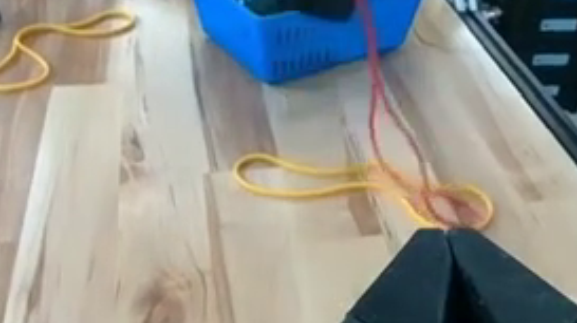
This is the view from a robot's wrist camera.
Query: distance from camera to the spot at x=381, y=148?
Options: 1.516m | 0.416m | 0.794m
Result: 0.416m
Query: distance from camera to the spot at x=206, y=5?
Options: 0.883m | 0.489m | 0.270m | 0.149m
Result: 0.489m
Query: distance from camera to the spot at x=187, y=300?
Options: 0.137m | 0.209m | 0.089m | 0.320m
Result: 0.320m
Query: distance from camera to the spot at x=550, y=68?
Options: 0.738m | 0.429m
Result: 0.738m
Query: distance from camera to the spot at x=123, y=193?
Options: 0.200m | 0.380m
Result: 0.380m
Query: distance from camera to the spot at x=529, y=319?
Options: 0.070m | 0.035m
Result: 0.070m
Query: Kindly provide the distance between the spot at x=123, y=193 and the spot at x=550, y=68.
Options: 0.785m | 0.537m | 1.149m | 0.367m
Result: 0.537m
